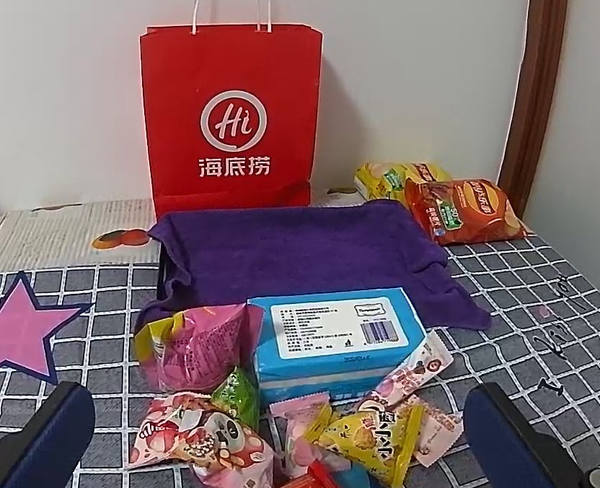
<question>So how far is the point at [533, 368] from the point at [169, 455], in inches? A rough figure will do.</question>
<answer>Looks like 15 in.</answer>
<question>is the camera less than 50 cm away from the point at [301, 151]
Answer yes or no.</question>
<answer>No</answer>
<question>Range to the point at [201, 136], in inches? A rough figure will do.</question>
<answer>Looks like 22 in.</answer>
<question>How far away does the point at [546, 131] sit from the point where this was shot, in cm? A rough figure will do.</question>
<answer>Maybe 77 cm.</answer>
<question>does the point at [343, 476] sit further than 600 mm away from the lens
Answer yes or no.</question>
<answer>No</answer>
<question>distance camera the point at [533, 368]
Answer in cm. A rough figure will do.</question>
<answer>The depth is 42 cm.</answer>
